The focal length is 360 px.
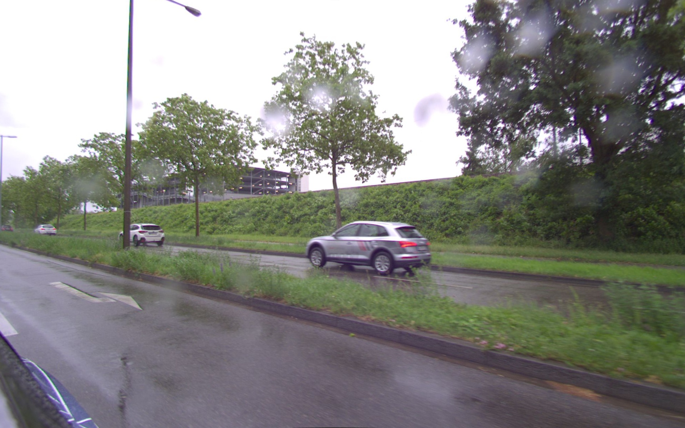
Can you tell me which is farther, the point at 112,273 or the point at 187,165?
the point at 187,165

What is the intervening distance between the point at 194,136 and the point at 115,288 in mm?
18029

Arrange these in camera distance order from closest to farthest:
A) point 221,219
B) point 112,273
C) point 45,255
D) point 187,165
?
1. point 112,273
2. point 45,255
3. point 187,165
4. point 221,219

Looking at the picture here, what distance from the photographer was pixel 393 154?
1775cm

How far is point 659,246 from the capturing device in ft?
57.4

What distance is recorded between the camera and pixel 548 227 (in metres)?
22.6

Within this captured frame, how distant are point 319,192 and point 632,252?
1380 inches

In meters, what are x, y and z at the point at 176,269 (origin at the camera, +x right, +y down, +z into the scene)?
(-3.97, 1.35, 8.76)

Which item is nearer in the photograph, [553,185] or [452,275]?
[452,275]

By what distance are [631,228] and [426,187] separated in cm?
1644

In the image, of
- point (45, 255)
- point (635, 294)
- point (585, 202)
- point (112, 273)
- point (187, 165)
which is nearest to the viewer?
point (635, 294)

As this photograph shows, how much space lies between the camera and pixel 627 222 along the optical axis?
66.2ft

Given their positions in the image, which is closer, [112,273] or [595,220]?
[112,273]

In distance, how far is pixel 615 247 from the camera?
1879 cm

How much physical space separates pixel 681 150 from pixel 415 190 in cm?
2108

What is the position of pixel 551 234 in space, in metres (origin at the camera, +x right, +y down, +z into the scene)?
(13.30, 1.30, 22.08)

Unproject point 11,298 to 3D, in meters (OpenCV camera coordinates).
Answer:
(-6.60, 1.69, 7.22)

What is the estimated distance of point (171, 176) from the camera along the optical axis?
30013 mm

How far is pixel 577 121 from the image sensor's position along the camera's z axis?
16088 millimetres

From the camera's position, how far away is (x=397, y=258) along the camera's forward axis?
10.4 meters

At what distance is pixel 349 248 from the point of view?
38.1 ft

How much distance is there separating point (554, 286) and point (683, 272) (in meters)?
3.88

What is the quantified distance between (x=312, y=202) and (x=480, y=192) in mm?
20806
